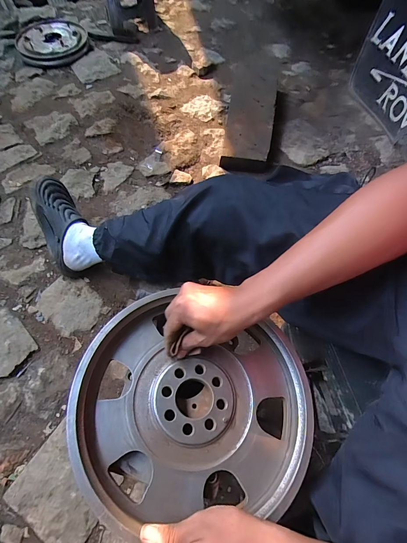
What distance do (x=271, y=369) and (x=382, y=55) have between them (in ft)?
2.273

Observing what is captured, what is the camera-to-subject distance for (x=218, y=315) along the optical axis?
1.141 feet

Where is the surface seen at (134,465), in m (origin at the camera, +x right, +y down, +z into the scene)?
(-0.088, 0.248, 0.363)

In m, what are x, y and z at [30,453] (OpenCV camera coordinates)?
(-0.357, 0.376, 0.586)

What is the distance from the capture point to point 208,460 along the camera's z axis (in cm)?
36.0

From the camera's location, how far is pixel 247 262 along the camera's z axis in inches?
19.57

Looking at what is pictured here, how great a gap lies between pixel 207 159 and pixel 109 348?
0.778 m

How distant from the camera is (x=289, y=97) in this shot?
1132mm

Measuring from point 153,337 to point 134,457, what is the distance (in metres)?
0.155

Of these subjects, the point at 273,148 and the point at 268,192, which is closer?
the point at 268,192

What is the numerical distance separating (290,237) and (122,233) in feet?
1.197

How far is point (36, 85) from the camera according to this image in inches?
43.38

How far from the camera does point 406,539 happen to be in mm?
269

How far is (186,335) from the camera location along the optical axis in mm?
392

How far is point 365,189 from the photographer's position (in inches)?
12.69

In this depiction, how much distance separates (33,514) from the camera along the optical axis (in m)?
0.532

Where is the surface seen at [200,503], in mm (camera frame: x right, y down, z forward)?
(-4, 274, 336)

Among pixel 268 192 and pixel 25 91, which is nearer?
pixel 268 192

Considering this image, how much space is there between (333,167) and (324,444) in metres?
0.815

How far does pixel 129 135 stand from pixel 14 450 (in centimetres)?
97.2

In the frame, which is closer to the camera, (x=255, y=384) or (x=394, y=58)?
(x=255, y=384)

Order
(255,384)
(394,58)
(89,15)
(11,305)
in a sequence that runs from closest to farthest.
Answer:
(255,384) < (394,58) < (11,305) < (89,15)

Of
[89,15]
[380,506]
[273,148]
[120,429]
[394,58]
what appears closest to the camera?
[380,506]
